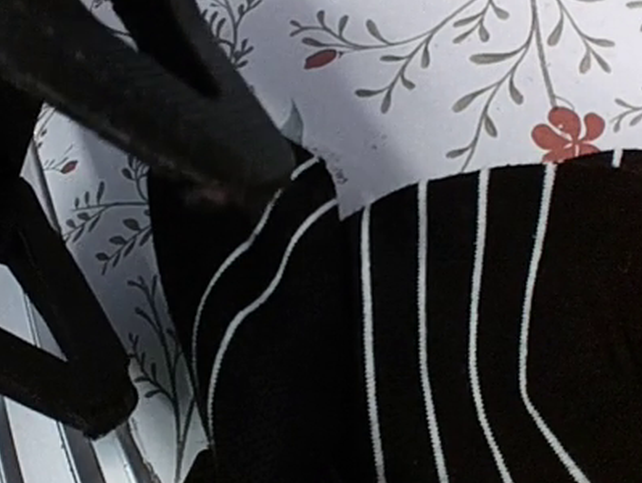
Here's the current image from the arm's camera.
- Of the point at [131, 288] and the point at [32, 195], which lies nearer to the camera?
- I'd say the point at [32, 195].
- Camera-wise, the point at [499, 239] or the point at [523, 89], which is closer?
- The point at [499, 239] is nearer the lens.
- Less than 0.15 meters between the lens and the point at [497, 343]? Yes or no?
- yes
- How long would a straight line from the point at [499, 239] to the point at [131, 288] be? Report lengths in meters.
- I get 0.099 meters.
- Find the real distance, not the image one, between the point at [523, 89] and the point at [135, 350]. Report lengths in meters.
- About 0.116 meters apart.
